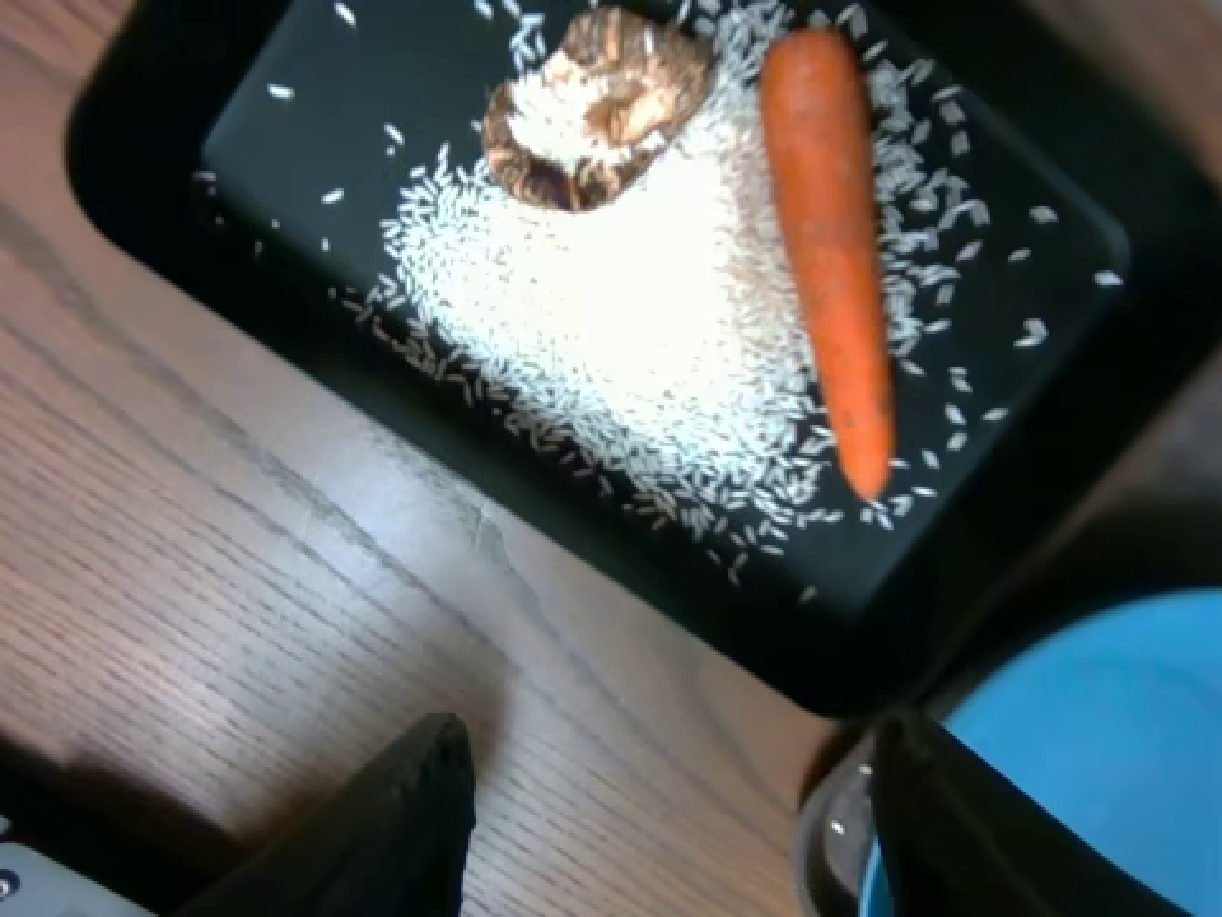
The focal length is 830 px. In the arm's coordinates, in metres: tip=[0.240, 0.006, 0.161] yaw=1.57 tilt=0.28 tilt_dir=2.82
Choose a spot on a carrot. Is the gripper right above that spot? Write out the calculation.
Carrot: at (815, 123)
Going straight down, the gripper lands at: (622, 461)
Error right in the image ~ 0.051 m
Error up in the image ~ 0.098 m
Image right, in the arm's axes = (cos(yaw), sin(yaw)) = (cos(1.57), sin(1.57)) = (0.001, 1.000)
Image up, in the arm's axes = (-sin(yaw), cos(yaw)) = (-1.000, 0.001)
Move = error right * image right + error up * image up = 0.051 * (0.001, 1.000) + 0.098 * (-1.000, 0.001) = (-0.098, 0.051) m
Target = tip + move = (0.240, 0.006) + (-0.098, 0.051) = (0.142, 0.057) m
Distance to move = sqrt((-0.098)**2 + 0.051**2) = 0.110 m
Lined up (within 0.02 m)? 0.110 >= 0.02, so no
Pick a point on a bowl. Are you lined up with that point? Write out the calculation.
Bowl: at (1218, 724)
Going straight down, the gripper lands at: (622, 461)
Error right in the image ~ 0.216 m
Error up in the image ~ -0.098 m
Image right, in the arm's axes = (cos(yaw), sin(yaw)) = (cos(1.57), sin(1.57)) = (0.001, 1.000)
Image up, in the arm's axes = (-sin(yaw), cos(yaw)) = (-1.000, 0.001)
Move = error right * image right + error up * image up = 0.216 * (0.001, 1.000) + (-0.098) * (-1.000, 0.001) = (0.098, 0.216) m
Target = tip + move = (0.240, 0.006) + (0.098, 0.216) = (0.338, 0.222) m
Distance to move = sqrt(0.098**2 + 0.216**2) = 0.237 m
Lined up (within 0.02 m)? 0.237 >= 0.02, so no
